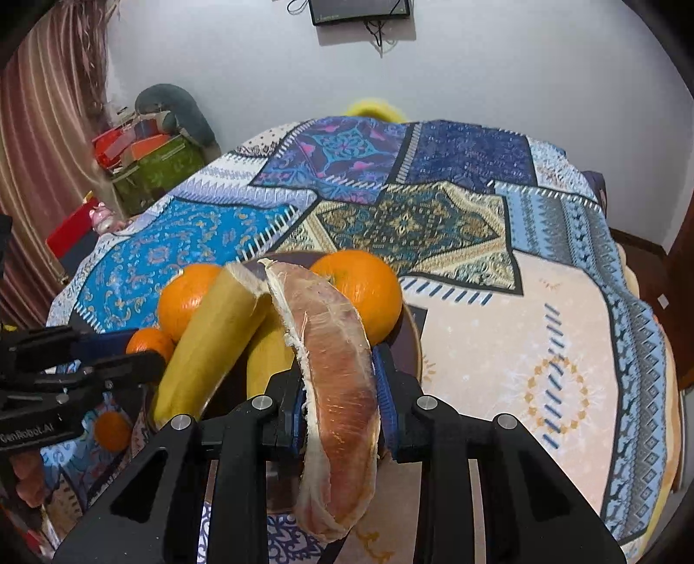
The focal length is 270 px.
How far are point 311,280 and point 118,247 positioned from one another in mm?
332

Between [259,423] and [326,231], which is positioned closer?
[259,423]

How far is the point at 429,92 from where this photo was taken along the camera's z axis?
868mm

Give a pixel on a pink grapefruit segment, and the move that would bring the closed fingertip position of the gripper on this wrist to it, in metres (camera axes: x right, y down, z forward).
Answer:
(334,369), offset (-0.003, -0.007, -0.036)

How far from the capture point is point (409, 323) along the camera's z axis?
0.511ft

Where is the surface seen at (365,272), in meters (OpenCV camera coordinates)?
(0.014, -0.008, 0.143)

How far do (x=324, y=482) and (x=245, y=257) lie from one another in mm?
222

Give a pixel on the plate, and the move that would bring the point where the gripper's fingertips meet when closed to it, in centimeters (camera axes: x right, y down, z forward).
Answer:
(412, 339), offset (4.1, -0.7, 1.9)

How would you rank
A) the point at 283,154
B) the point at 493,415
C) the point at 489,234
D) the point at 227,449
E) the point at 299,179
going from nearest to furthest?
the point at 227,449 → the point at 493,415 → the point at 489,234 → the point at 299,179 → the point at 283,154

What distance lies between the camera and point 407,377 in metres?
0.098

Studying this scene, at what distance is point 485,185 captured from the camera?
30.1 centimetres

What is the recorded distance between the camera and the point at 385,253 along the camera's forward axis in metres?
0.255

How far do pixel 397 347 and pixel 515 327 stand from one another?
0.090 metres

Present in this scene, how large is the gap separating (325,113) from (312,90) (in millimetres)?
129

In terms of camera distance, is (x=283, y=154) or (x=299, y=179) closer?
(x=299, y=179)

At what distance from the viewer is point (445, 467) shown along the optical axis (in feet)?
0.169

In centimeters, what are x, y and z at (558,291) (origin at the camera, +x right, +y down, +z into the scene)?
(18.2, 0.3, 16.7)

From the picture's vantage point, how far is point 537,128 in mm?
786

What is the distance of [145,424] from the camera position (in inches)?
5.49
